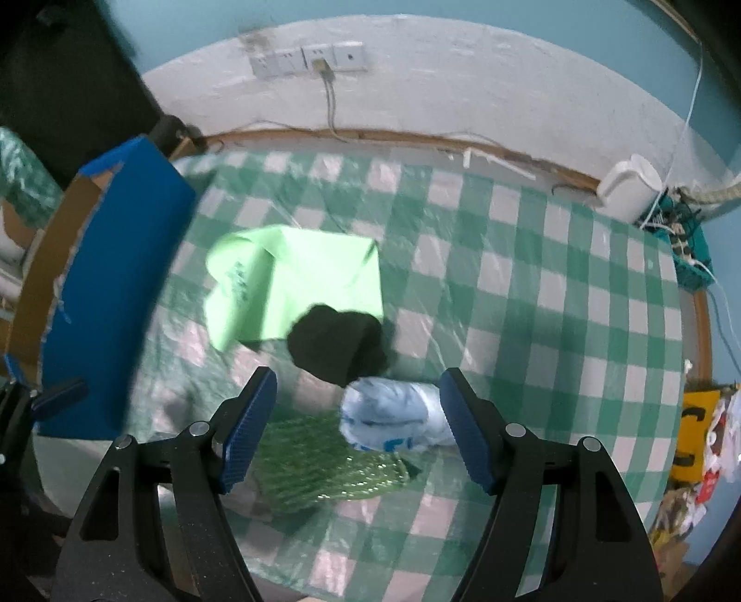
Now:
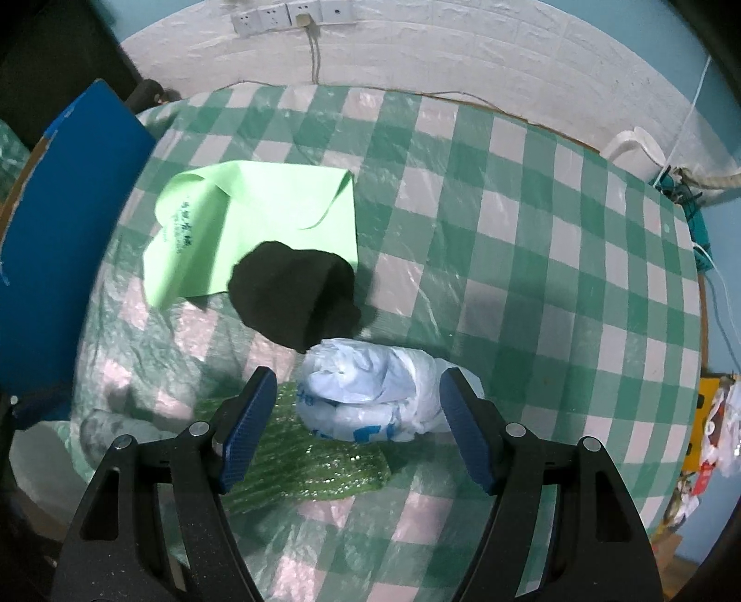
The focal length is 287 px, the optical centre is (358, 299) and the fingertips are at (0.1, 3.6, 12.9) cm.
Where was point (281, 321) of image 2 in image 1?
[329, 364]
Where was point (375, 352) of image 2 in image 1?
[398, 386]
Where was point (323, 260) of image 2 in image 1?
[360, 320]
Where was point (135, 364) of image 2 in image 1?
[193, 395]
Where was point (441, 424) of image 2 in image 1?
[447, 438]
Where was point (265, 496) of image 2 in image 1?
[310, 498]
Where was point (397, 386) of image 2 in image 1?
[415, 410]
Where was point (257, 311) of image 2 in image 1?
[311, 357]
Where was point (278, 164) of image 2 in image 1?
[315, 231]
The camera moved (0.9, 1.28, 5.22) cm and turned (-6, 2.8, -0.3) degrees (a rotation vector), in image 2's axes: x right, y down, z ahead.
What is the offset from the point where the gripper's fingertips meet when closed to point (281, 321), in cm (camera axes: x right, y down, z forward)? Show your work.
In image 1: (329, 364)
Lens distortion: small
With the camera's turn undone = (329, 364) rotated by (6, -2.8, 0.3) degrees = (315, 333)
Disparity in x = 315 − 281 = 34 px
Pixels from centre = 315 − 358 = -43 px
Depth = (focal length × move right − pixels from centre × move ahead) ÷ disparity = (287 × 0.9 − (-43) × 5.22) ÷ 34 = (258.3 − (-224.46)) ÷ 34 = 482.76 ÷ 34 = 14.2 cm
Right of the camera = (x − centre x) × depth ÷ focal length = (281 − 358) × 14.2 ÷ 287 = -3.8 cm
Down from the camera = (y − centre y) × depth ÷ focal length = (321 − 299) × 14.2 ÷ 287 = 1.1 cm
Offset = (right, down, depth) − fingertips = (-3.8, 1.1, 14.2) − (0.1, 3.6, 12.9) = (-3.9, -2.5, 1.3) cm
Between the fingers? no
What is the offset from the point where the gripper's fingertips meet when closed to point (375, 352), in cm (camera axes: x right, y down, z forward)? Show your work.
In image 1: (398, 386)
Lens distortion: small
With the camera's turn undone = (398, 386) rotated by (6, -2.8, 0.3) degrees = (383, 354)
Disparity in x = 383 − 375 = 8 px, too small to triangulate
Depth ≈ 12.4 cm
Right of the camera = (x − centre x) × depth ÷ focal length = (375 − 358) × 12.4 ÷ 287 = 0.7 cm
Down from the camera = (y − centre y) × depth ÷ focal length = (352 − 299) × 12.4 ÷ 287 = 2.3 cm
Offset = (right, down, depth) − fingertips = (0.7, 2.3, 12.4) − (0.1, 3.6, 12.9) = (0.6, -1.3, -0.5) cm
Between the fingers? maybe
